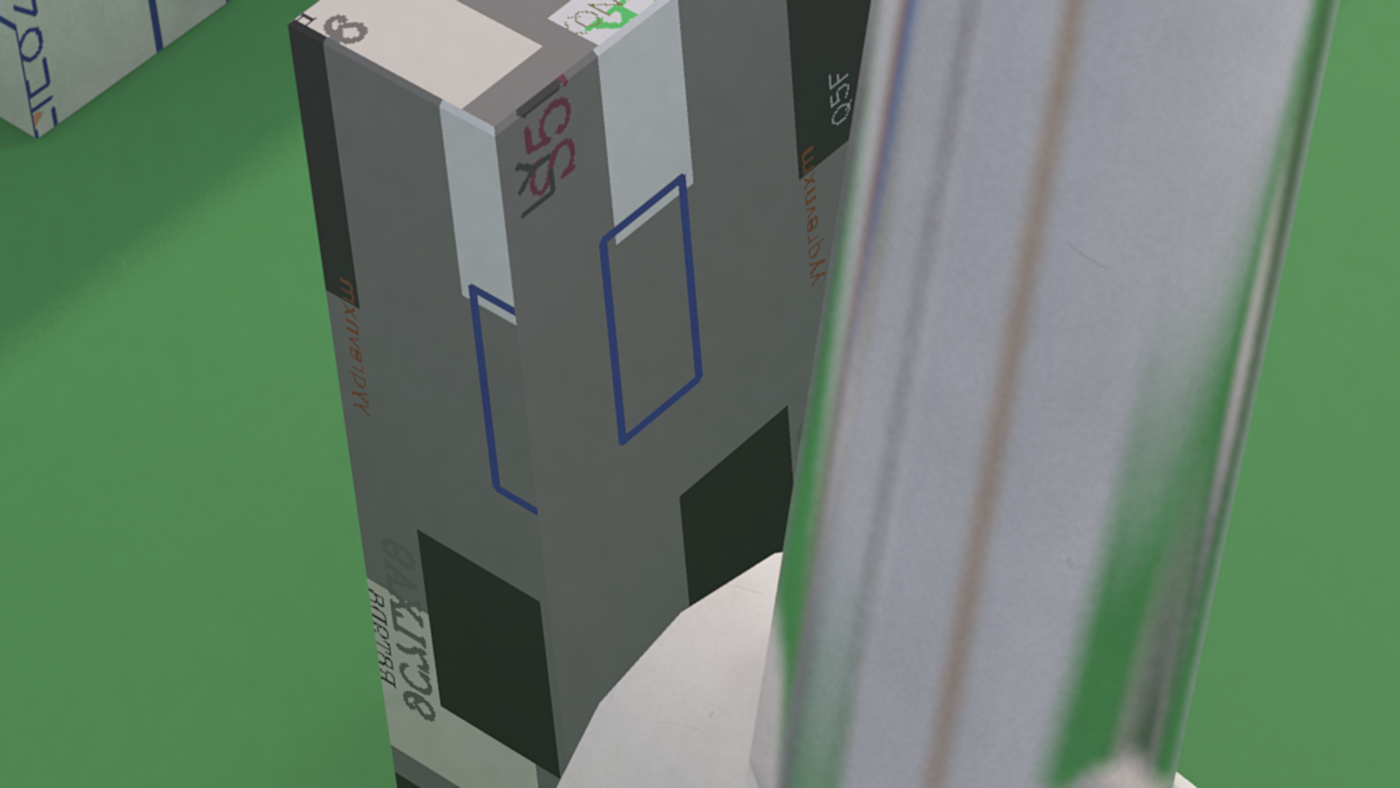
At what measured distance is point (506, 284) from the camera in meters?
0.83

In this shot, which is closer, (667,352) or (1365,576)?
(667,352)

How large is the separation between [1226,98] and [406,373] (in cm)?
20.6

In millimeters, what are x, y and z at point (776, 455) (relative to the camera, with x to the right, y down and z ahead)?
(11, 9, 909)

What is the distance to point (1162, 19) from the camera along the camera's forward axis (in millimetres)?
681

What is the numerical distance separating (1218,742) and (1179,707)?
211 mm

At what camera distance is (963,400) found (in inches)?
28.08

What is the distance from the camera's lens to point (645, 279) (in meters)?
0.86

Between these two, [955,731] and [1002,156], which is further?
[955,731]

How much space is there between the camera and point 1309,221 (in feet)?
3.45

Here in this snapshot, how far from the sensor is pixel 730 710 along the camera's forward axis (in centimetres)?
77.6

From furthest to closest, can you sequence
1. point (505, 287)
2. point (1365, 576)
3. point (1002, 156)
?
point (1365, 576)
point (505, 287)
point (1002, 156)

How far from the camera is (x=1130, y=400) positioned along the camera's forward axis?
0.71m

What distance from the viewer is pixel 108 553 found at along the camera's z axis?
1011 millimetres

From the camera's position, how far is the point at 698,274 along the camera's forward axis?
0.87 metres

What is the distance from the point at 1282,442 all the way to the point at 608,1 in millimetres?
219

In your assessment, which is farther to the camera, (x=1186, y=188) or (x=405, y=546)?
(x=405, y=546)

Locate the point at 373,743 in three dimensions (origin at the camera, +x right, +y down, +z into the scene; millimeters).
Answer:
(-53, 56, 976)

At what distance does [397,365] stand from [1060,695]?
163mm

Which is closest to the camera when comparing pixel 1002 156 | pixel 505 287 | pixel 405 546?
pixel 1002 156

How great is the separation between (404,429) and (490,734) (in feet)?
0.19

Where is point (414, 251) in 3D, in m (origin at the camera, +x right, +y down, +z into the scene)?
(-0.040, -0.020, 0.847)

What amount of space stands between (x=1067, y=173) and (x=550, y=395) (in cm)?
17.5
